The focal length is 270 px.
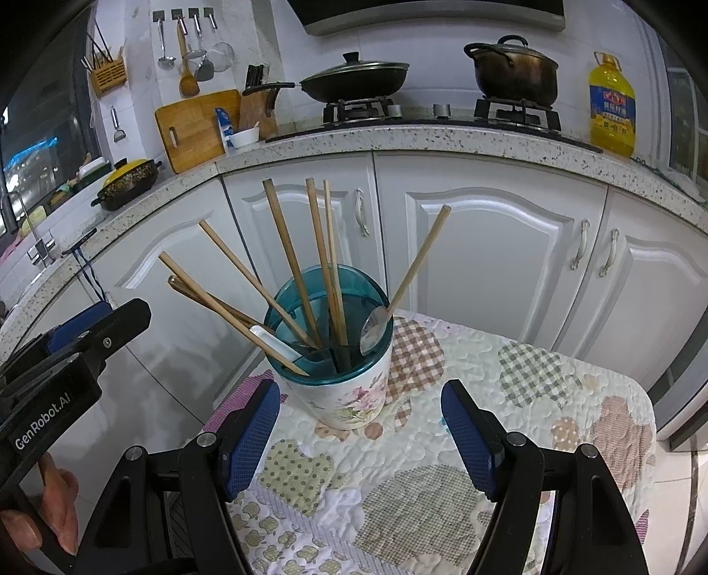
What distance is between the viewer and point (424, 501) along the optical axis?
212 millimetres

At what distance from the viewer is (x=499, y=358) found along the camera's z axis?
31.9cm

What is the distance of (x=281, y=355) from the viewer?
21.8cm

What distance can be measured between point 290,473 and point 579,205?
1.902 ft

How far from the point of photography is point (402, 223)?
1.712ft

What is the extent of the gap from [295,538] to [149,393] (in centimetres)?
58.9

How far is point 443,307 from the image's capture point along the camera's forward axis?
0.617 metres

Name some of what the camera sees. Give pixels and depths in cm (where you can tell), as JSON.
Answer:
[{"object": "patchwork tablecloth", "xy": [531, 398], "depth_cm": 26.9}, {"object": "metal spoon", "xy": [374, 330], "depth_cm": 20.8}, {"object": "white spoon", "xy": [275, 343], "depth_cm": 22.6}, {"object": "white floral holder", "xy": [349, 389], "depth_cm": 21.4}, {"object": "oil bottle", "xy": [612, 110]}]

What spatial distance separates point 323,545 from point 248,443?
21.0 cm

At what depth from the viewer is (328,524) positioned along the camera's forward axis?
0.674ft

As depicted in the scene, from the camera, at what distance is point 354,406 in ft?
0.789

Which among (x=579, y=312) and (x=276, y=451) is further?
(x=579, y=312)

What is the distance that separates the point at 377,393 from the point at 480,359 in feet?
0.522

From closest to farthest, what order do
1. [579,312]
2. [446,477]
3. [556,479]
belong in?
[556,479] → [446,477] → [579,312]

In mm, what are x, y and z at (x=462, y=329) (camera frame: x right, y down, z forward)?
(150, 22, 366)

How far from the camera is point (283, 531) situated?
0.657 feet

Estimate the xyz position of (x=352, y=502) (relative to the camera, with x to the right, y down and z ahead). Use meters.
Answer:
(-0.004, 0.184, 0.222)

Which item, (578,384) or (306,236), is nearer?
(578,384)
